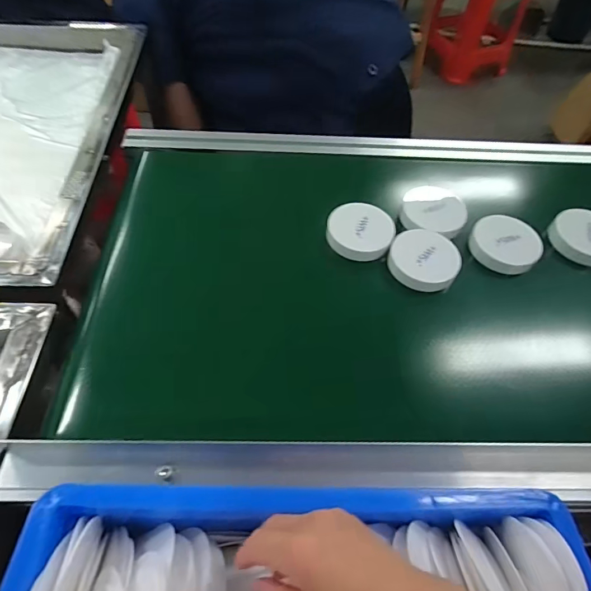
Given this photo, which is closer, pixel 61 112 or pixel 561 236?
pixel 561 236

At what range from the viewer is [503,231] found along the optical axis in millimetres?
496

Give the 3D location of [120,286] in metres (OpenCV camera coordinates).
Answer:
(-0.199, -0.010, 0.471)

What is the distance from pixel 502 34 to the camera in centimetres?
229.9

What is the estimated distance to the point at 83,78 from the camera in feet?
2.40

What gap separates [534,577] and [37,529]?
1.177 ft

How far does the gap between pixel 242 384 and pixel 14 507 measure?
9.10 inches

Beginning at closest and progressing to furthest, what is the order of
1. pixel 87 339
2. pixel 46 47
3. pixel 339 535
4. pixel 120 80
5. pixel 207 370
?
pixel 339 535
pixel 87 339
pixel 207 370
pixel 120 80
pixel 46 47

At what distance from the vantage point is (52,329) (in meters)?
0.41

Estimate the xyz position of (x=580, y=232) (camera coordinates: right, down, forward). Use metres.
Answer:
(0.345, -0.076, 0.502)

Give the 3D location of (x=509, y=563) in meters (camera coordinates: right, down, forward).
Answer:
(0.163, 0.204, 0.316)

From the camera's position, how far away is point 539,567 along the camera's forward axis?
0.983 feet

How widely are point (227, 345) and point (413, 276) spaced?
0.747 ft

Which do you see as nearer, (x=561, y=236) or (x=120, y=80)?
(x=561, y=236)

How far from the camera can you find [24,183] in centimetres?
56.8

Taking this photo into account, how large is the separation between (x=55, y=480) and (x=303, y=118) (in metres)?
0.79

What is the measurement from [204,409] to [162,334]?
99 mm

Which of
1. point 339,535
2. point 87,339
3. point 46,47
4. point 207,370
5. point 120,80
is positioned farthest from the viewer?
point 46,47

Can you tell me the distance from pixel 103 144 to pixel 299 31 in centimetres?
46.3

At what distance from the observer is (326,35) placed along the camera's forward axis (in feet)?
2.60

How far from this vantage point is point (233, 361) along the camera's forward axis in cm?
48.7

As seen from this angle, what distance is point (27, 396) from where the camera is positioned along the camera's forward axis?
37.7 centimetres

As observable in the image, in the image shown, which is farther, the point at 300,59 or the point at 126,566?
the point at 300,59
